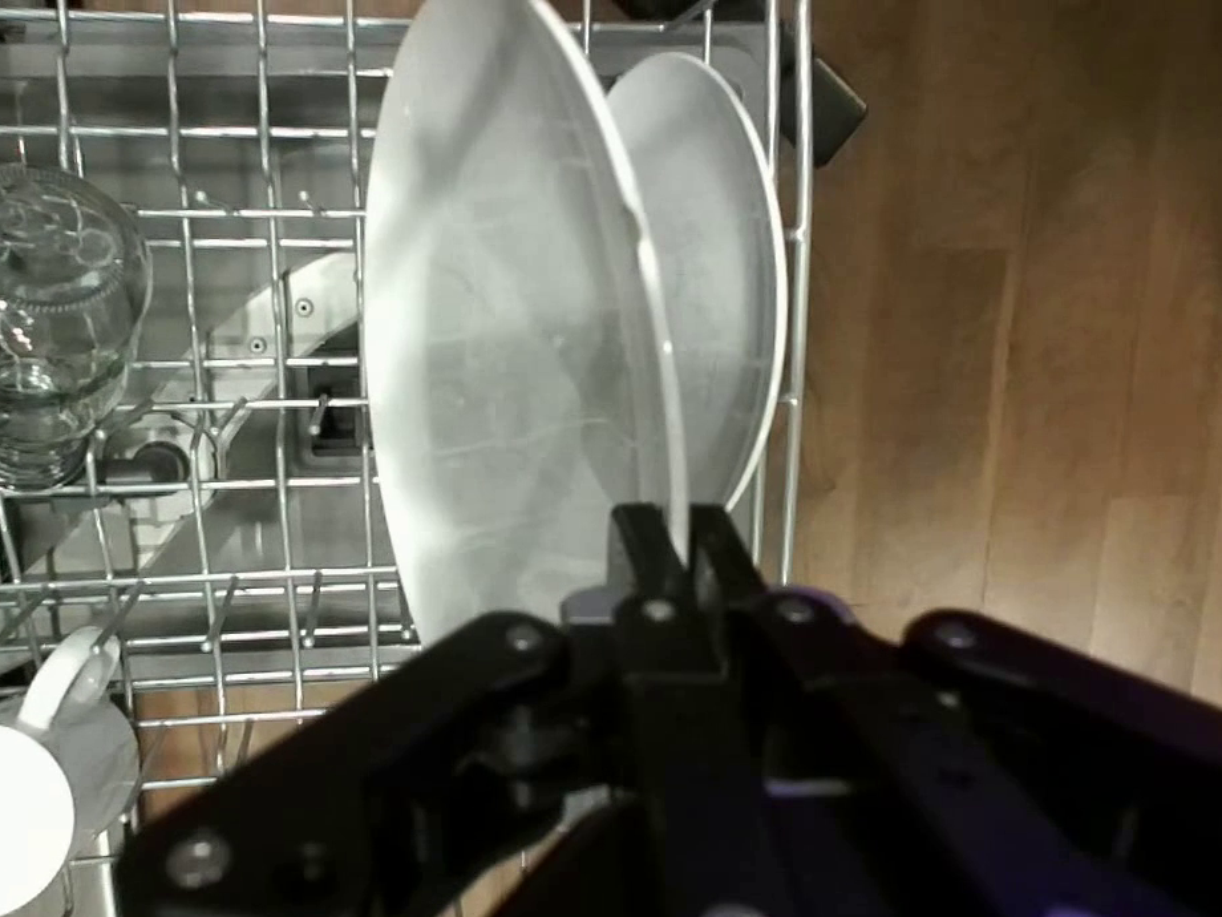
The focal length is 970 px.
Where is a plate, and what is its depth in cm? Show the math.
Location: (687, 130)
Opposite edges: (672, 54), (758, 463)
Size in the image = sqrt((758 - 672)^2 + (463 - 54)^2) = 418 px
True size ≈ 15.6 cm
Depth = focal length * true size / size in the image = 970 * 15.6 / 418 = 36.2 cm
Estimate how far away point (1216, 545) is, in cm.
119.9
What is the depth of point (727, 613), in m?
0.139
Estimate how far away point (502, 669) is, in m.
0.114
